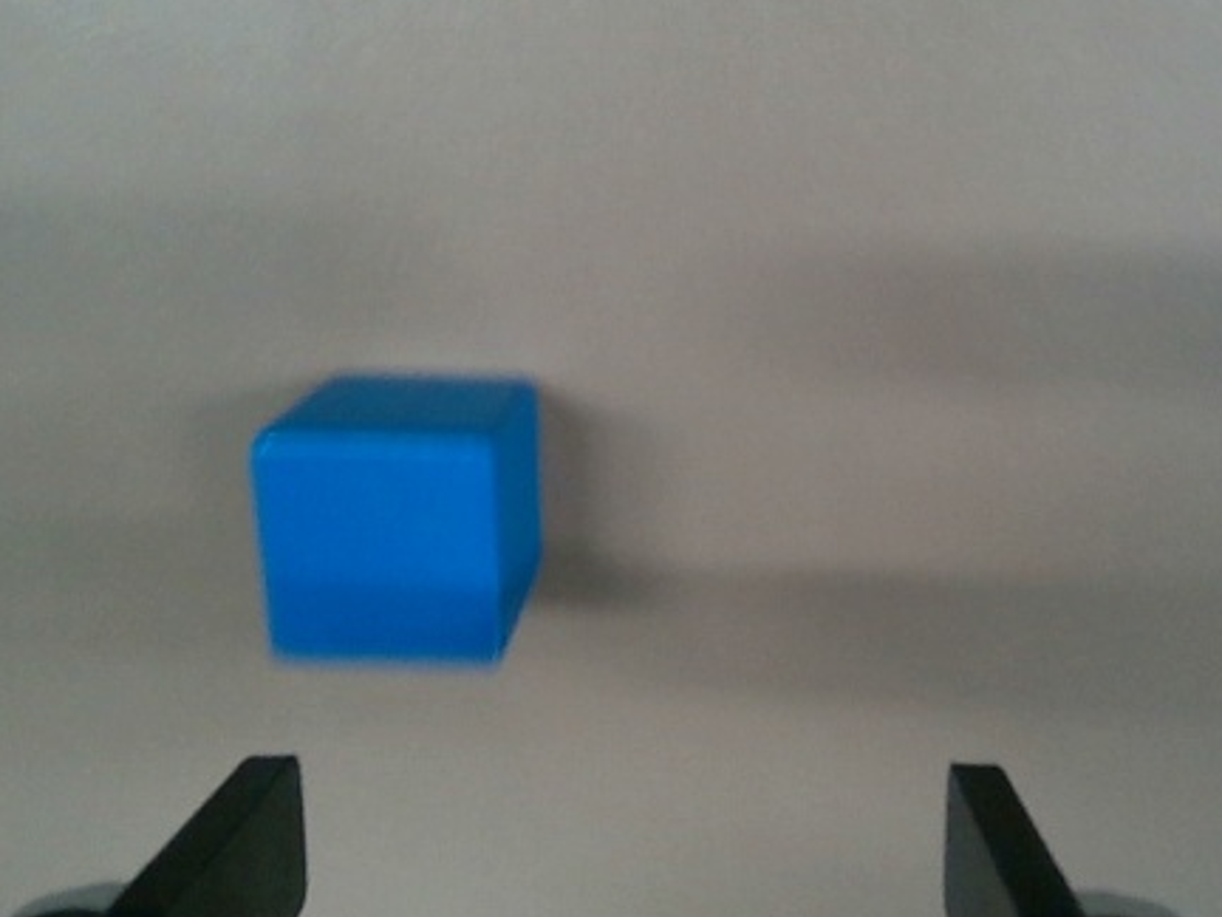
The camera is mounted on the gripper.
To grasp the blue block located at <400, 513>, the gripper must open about 6.2 cm.
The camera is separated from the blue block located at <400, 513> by 22.0 cm.
